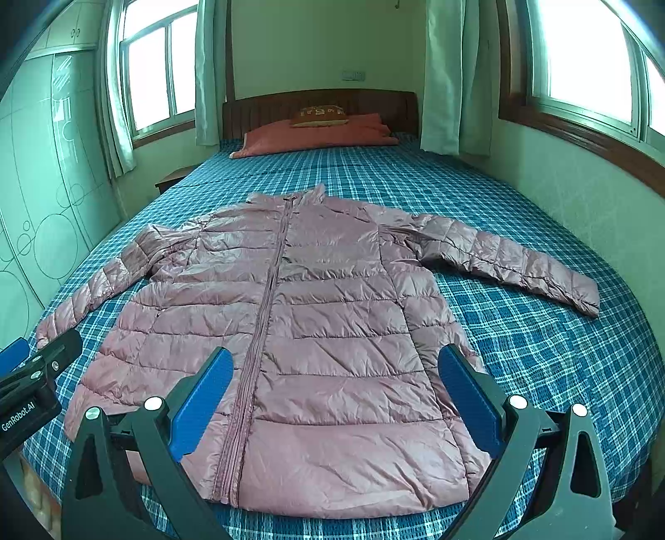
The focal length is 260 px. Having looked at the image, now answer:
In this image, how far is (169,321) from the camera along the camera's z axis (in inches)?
11.59

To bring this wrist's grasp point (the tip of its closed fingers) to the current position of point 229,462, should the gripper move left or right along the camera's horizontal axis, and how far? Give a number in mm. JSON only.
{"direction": "left", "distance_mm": 95}

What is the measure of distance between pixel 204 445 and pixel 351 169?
91.9 cm

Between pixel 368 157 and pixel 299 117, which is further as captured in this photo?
pixel 299 117

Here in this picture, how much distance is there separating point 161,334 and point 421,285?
0.364m

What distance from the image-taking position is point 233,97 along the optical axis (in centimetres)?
146.6

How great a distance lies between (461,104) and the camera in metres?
0.735

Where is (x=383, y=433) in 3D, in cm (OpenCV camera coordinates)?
(4.2, 13.9, 19.6)

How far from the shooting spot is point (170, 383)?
220mm

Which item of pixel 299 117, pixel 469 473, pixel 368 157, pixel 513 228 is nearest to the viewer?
pixel 469 473

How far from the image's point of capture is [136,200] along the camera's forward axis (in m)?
1.788

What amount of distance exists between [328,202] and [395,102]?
5.080 feet

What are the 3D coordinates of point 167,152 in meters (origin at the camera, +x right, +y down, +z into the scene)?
(-1.429, -1.066, 1.608)

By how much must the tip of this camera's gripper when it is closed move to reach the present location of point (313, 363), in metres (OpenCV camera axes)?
(-0.026, 0.052, 0.128)

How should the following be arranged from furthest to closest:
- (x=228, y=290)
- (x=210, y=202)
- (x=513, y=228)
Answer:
(x=210, y=202)
(x=513, y=228)
(x=228, y=290)

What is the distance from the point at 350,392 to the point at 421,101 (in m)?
1.999

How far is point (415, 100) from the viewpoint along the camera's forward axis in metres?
1.522

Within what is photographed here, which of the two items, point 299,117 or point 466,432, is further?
point 299,117

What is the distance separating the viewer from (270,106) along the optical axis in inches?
59.21

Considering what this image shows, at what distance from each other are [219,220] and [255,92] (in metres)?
1.620

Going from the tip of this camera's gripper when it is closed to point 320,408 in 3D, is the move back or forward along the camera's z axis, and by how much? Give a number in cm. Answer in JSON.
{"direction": "forward", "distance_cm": 8.9}

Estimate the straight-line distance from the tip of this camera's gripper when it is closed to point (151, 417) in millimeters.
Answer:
95

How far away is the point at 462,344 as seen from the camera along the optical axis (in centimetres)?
26.5

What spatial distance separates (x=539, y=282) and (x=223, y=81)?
7.034ft

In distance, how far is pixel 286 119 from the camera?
156.1 cm

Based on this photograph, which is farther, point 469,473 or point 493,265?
point 493,265

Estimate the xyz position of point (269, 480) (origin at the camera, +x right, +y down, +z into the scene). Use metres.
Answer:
(-0.057, 0.171, 0.160)
